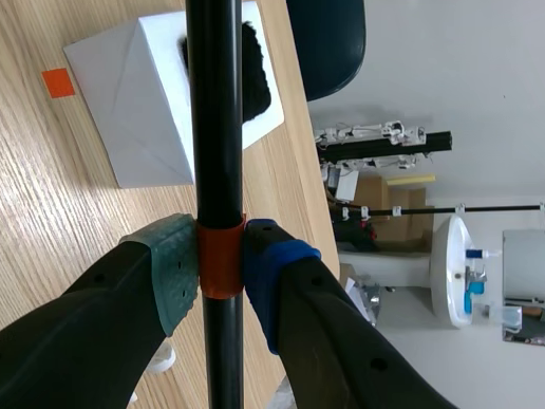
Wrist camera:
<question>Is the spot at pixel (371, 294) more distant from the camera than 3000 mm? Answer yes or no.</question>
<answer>No.</answer>
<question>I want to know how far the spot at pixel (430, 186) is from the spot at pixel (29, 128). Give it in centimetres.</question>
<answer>243.3 cm.</answer>
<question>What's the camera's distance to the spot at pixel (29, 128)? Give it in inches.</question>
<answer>10.5 in.</answer>
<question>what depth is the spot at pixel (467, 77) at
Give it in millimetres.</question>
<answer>1616 mm.</answer>
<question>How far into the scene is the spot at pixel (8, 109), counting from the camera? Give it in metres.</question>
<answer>0.256 m.</answer>
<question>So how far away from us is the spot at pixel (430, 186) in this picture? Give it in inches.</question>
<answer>96.3 in.</answer>
